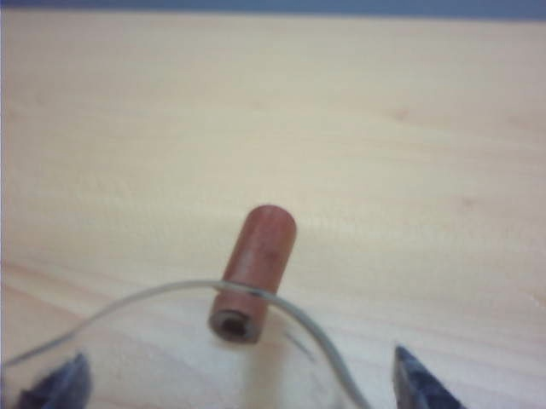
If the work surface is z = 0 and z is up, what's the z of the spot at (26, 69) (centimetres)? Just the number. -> 0.0
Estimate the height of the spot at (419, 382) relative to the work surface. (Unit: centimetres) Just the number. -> 4.0
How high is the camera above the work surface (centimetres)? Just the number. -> 12.5
